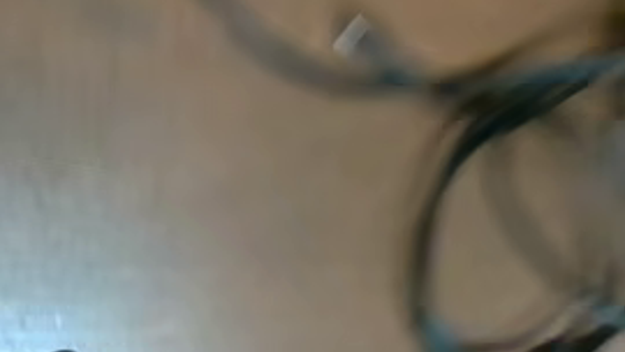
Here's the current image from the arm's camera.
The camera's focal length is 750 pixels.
(1) Are the camera and the spot at pixel <334, 82> separated by more than 10 cm? (Y/N)
Solution: Y
(2) What depth does the camera see the spot at pixel <232, 75> at, in centimeters?
Solution: 23.2 cm
(3) Distance of the spot at pixel <598, 204> from the lens, in centimeters?
Solution: 30.6 cm
(4) Camera-wise, the spot at pixel <609, 262> or the spot at pixel <89, 1>, which is closer?
Solution: the spot at pixel <89, 1>
